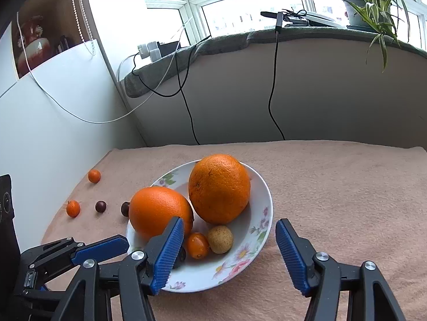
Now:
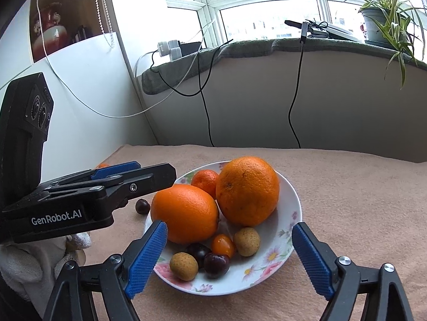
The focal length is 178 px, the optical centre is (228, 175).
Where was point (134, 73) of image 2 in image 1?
[117, 77]
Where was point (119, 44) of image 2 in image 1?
[100, 51]
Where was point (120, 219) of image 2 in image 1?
[109, 222]
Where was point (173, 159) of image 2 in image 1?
[155, 160]
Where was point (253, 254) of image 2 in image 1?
[226, 252]
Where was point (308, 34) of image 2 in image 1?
[286, 23]
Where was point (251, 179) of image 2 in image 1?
[216, 177]
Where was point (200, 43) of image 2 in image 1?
[178, 42]
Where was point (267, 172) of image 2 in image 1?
[233, 169]
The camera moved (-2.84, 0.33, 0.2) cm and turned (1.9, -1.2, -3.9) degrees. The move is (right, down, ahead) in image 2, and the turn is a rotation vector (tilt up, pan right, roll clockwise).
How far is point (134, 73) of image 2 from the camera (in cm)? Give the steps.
In image 1: (117, 77)
Lens distortion: too large to triangulate
Depth: about 47.1 cm
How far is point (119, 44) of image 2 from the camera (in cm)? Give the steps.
In image 1: (100, 51)
Lens distortion: too large to triangulate
Depth: about 38.6 cm
